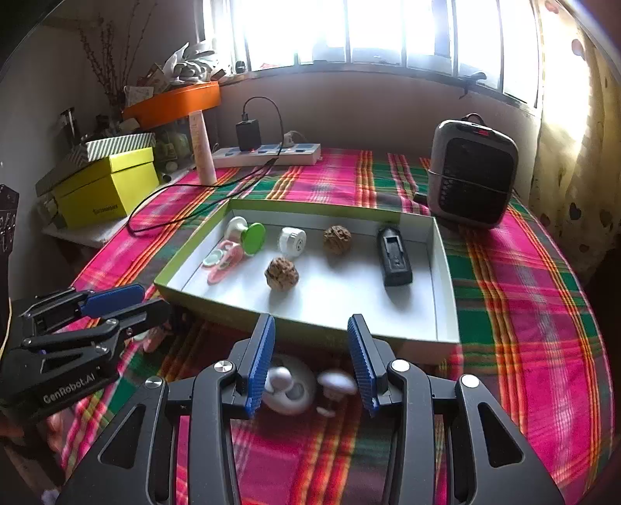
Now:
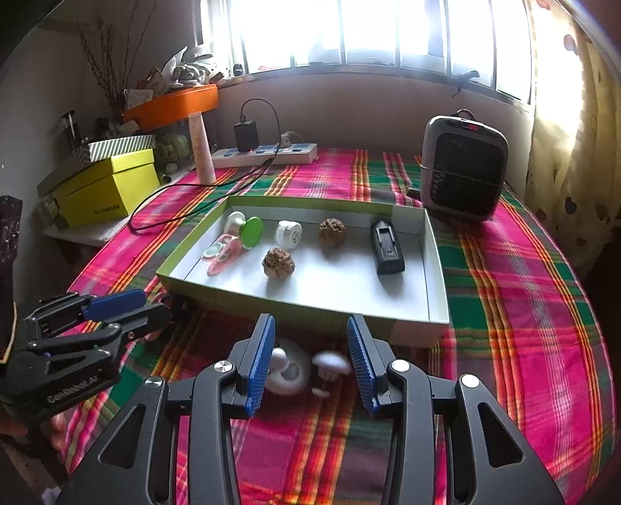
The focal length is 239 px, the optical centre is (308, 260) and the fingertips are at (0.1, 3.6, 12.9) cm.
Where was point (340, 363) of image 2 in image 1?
[346, 382]
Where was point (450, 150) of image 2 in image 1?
[459, 155]
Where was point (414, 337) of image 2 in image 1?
[422, 355]
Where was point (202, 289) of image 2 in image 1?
[200, 301]
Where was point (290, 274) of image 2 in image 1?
[293, 286]
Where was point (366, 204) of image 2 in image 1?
[373, 210]
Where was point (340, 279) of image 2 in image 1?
[345, 290]
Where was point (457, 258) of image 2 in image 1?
[464, 268]
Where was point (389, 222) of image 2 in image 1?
[397, 230]
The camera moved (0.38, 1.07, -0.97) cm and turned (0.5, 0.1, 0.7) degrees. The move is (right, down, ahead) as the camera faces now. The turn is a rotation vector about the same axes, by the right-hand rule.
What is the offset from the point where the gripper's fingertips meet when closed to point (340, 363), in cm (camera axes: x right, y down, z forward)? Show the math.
Same point in image 1: (346, 382)
Lens distortion: too large to triangulate
Estimated depth ≈ 13.7 cm
Right of the camera ≈ 2.0 cm
Down from the camera ≈ 6.3 cm
Offset = (right, down, depth) - fingertips = (2.0, 6.3, 13.7) - (0.1, 3.6, 12.9) = (1.9, 2.7, 0.8) cm
Would the fingertips close on that exact spot? no
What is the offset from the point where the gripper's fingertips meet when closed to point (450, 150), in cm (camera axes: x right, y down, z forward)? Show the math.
Same point in image 1: (459, 155)
Lens distortion: too large to triangulate
Estimated depth ≈ 22.9 cm
Right of the camera ≈ 17.0 cm
Down from the camera ≈ -13.3 cm
Offset = (right, down, depth) - fingertips = (17.0, -13.3, 22.9) - (0.1, 3.6, 12.9) = (16.9, -16.9, 10.0) cm
Would the fingertips close on that exact spot? no
